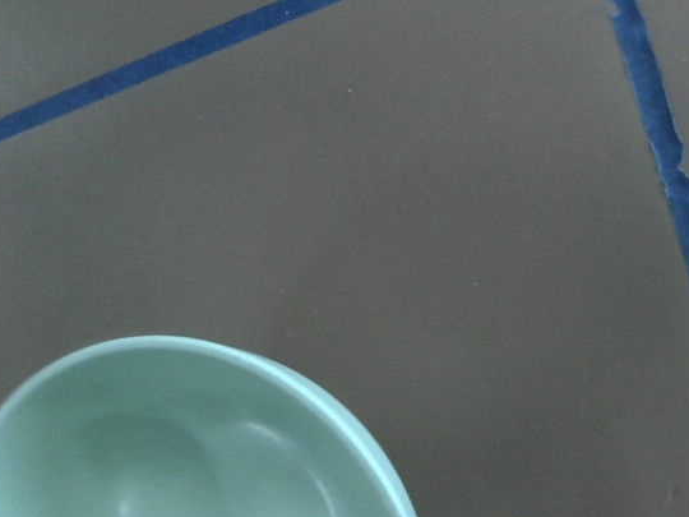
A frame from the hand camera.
Measured from the camera, pixel [216, 420] is 0.198 m away.
Measured from the camera, pixel [503, 437] is 0.204 m away.
Measured from the camera, pixel [439, 471] is 0.210 m away.
Measured from the camera, pixel [110, 212] is 0.256 m away.
Measured from the camera, pixel [523, 64] is 0.207 m away.
Measured from the camera, pixel [287, 132] is 0.233 m away.
The camera sees pixel [600, 289] at a depth of 0.196 m.
Pixel [287, 132] and pixel [523, 64] are 0.091 m apart.
